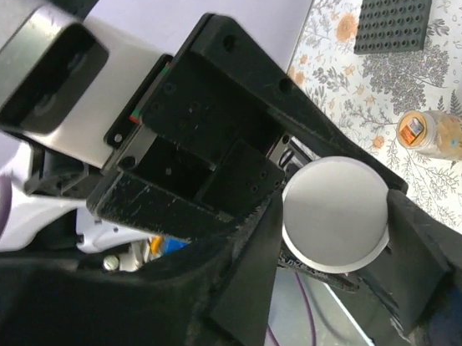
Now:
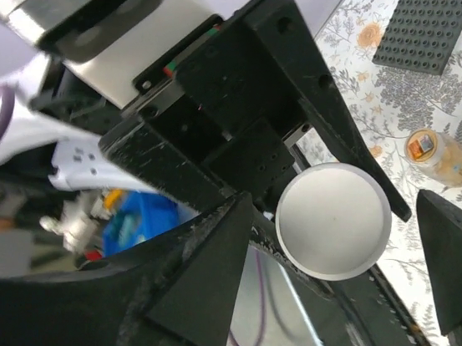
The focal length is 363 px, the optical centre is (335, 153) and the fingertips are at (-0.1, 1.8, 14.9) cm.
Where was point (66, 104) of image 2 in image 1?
[54, 181]
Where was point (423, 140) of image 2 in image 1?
[412, 124]
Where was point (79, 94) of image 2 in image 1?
[62, 170]
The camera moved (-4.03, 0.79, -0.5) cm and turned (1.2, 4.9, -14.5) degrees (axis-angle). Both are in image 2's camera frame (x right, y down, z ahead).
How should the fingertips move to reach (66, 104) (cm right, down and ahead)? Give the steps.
Same point in image 1: (54, 181)
Lens distortion: small
Corrected for the turn = (54, 181) rotated by (-1.2, -4.9, 14.5) degrees = (2, 110)
Shift in x = 2 - 66 = -64 px
Pixels from centre = 2 - 335 = -333 px
Depth = (focal length · move right - pixels from centre · move ahead) / shift = (363 · (-4.03) - (-333) · (-0.5)) / (-64) = (-1462.89 - 166.5) / (-64) = -1629.39 / (-64) = 25.5 cm
Right of the camera ≈ -19.2 cm
Down from the camera ≈ -3.5 cm
From the fingertips = (right, down, depth) - fingertips = (-19.2, -3.5, 25.5) - (-0.1, 1.8, 14.9) = (-19.1, -5.3, 10.6) cm
Between the fingers? no
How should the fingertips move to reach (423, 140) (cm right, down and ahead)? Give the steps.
Same point in image 1: (412, 124)
Lens distortion: small
Corrected for the turn = (412, 124) rotated by (-1.2, -4.9, 14.5) degrees = (384, 148)
Shift in x = 384 - 423 = -39 px
Pixels from centre = 384 - 335 = 49 px
Depth = (focal length · move right - pixels from centre · move ahead) / shift = (363 · (-4.03) - 49 · (-0.5)) / (-39) = (-1462.89 - (-24.5)) / (-39) = -1438.39 / (-39) = 36.9 cm
Right of the camera = (x - centre x) · depth / focal length = (423 - 335) · 36.9 / 363 = 8.9 cm
Down from the camera = (y - centre y) · depth / focal length = (140 - 153) · 36.9 / 363 = -1.3 cm
From the fingertips = (right, down, depth) - fingertips = (8.9, -1.3, 36.9) - (-0.1, 1.8, 14.9) = (9.0, -3.1, 22.0) cm
Between the fingers? no
